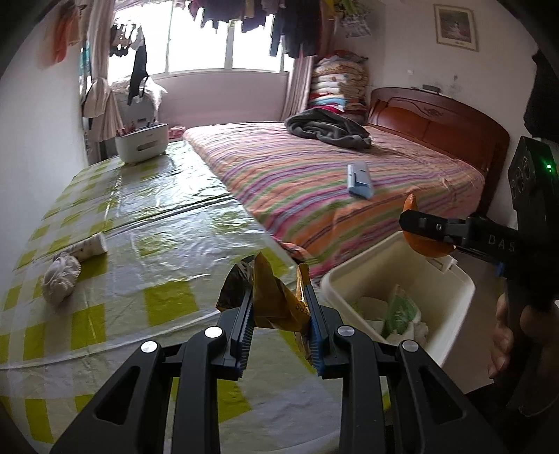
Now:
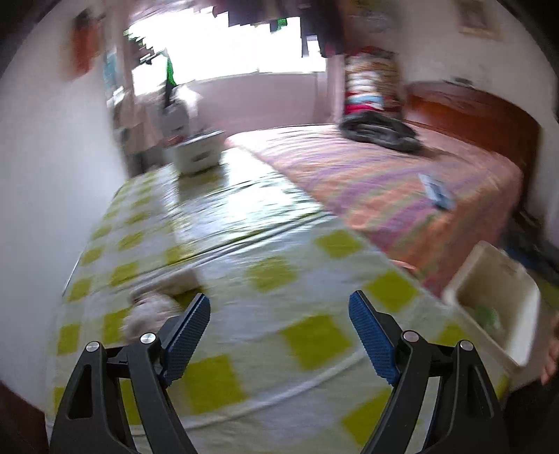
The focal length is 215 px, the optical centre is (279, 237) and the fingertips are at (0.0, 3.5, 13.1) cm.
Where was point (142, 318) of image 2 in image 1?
[52, 270]
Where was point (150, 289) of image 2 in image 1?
[66, 251]
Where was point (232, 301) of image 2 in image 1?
[121, 265]
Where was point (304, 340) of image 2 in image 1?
[159, 299]
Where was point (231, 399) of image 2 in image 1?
[96, 340]
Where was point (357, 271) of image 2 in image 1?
[231, 246]
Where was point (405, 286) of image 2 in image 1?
[278, 264]
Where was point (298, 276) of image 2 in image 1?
[177, 247]
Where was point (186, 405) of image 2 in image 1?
[68, 342]
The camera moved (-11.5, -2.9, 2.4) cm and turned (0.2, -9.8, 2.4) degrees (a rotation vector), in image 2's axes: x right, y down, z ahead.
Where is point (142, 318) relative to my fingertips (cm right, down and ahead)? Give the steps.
Match in image 1: (52, 270)
Lens distortion: too large to triangulate
Depth by eye ~ 17.5 cm
Right of the camera ~ -14.0 cm
Down from the camera ~ 8.3 cm
Offset = (right, down, depth) - fingertips = (-14.0, 8.3, 17.5) - (0.0, 3.5, 13.1) = (-14.0, 4.8, 4.4) cm
Between the fingers? no
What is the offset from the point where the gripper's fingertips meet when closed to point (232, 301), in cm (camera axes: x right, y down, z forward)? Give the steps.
Match in image 1: (121, 265)
Lens distortion: too large to triangulate
Depth by eye ~ 24.1 cm
Right of the camera ~ -5.6 cm
Down from the camera ~ 7.6 cm
Offset = (right, down, depth) - fingertips = (-5.6, 7.6, 24.1) - (0.0, 3.5, 13.1) = (-5.6, 4.1, 11.0) cm
Between the fingers? no
